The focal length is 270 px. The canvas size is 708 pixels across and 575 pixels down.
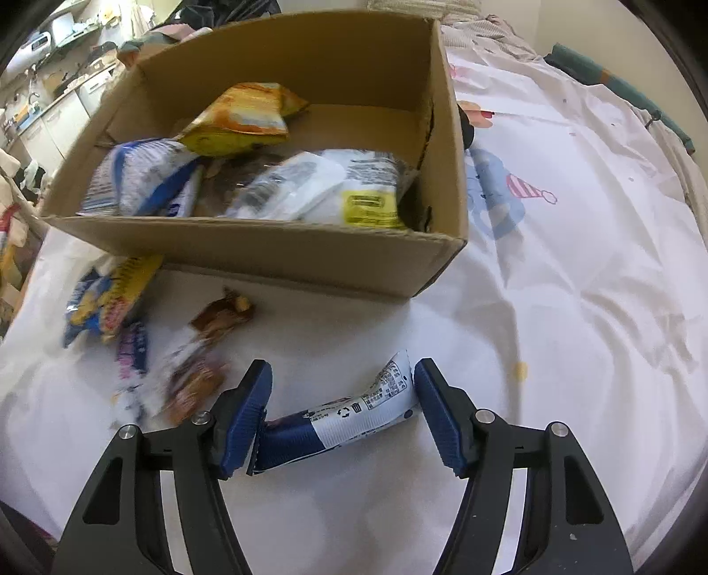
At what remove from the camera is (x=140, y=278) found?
13.8 centimetres

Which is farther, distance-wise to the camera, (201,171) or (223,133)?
(201,171)

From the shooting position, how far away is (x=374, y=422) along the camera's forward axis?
0.100 metres

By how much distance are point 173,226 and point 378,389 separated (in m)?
0.103

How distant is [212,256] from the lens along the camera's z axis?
127mm

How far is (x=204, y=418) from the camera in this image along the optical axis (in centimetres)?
7.3

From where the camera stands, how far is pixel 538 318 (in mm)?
135

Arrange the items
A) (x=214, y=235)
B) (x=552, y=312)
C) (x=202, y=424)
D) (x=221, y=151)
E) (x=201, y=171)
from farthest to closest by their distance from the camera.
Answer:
(x=201, y=171)
(x=221, y=151)
(x=552, y=312)
(x=214, y=235)
(x=202, y=424)

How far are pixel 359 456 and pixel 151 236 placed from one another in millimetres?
143

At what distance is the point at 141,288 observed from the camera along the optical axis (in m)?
0.135

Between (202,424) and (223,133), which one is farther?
(223,133)

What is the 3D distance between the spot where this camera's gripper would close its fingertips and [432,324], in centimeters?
5.4

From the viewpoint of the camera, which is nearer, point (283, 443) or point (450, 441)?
point (450, 441)

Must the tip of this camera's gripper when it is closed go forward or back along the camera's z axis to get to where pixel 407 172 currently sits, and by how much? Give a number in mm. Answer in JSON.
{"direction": "forward", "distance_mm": 23}

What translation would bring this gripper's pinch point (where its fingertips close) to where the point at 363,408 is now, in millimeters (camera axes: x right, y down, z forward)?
(7, 8, -28)

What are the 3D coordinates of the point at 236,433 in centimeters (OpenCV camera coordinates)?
(-3.3, 4.3, 7.3)

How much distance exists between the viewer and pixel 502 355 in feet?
0.426

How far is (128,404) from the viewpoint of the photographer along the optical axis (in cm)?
11.3

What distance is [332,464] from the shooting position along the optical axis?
112 millimetres

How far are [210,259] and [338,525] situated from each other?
0.151 m

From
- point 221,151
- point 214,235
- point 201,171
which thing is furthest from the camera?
point 201,171

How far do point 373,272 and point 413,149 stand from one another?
13.5 cm

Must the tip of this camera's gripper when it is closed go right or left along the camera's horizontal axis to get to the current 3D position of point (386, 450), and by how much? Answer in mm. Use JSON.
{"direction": "right", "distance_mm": 20}

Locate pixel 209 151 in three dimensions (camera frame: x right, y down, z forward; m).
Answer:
(-0.101, -0.109, 0.167)

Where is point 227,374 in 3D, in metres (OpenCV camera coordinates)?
(-0.064, 0.044, 0.137)

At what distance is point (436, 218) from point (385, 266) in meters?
0.030

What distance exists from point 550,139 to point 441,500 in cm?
37.5
